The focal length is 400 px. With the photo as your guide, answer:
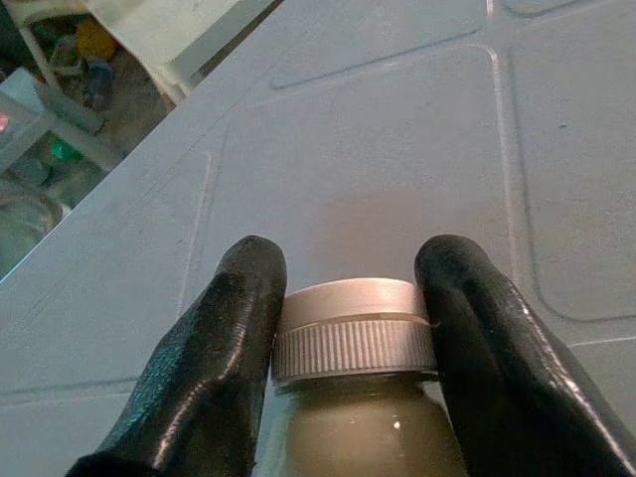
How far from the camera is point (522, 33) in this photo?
13.8 cm

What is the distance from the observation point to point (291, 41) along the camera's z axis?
178 mm

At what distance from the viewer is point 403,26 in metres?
0.160

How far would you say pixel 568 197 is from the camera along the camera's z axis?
0.363 feet

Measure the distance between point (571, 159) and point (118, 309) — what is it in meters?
0.158

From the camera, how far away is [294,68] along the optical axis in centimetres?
17.3

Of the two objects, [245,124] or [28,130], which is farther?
[28,130]

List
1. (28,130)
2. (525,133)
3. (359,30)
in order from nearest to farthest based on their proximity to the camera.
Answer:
(525,133)
(359,30)
(28,130)

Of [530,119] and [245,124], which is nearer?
[530,119]

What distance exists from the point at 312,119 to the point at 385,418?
0.397 feet

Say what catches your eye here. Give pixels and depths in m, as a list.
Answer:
- silver ribbed cap [349,328]: 0.076 m

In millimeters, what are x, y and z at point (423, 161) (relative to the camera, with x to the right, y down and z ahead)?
(36, -25, 136)

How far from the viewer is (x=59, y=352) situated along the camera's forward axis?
0.492 ft

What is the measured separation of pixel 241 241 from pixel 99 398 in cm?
8.7

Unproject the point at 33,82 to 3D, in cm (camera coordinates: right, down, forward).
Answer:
(-77.5, -41.7, 108.9)

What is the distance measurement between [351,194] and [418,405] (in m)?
0.084

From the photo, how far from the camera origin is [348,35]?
0.556ft

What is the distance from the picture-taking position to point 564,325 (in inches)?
3.88
